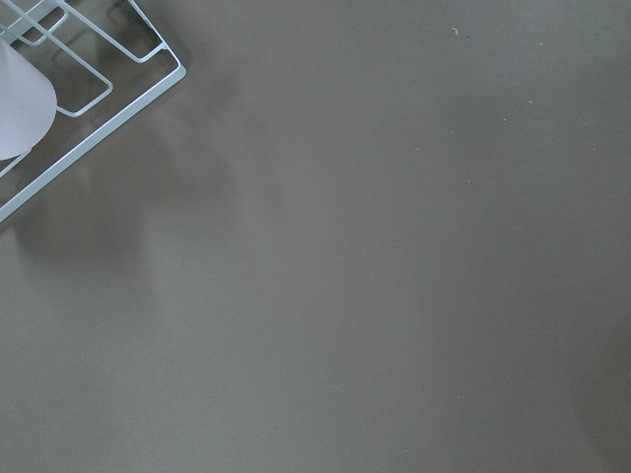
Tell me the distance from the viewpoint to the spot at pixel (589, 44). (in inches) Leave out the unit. 14.7
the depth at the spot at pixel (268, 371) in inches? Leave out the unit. 14.6
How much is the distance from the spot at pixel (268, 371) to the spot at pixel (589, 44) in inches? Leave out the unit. 14.7
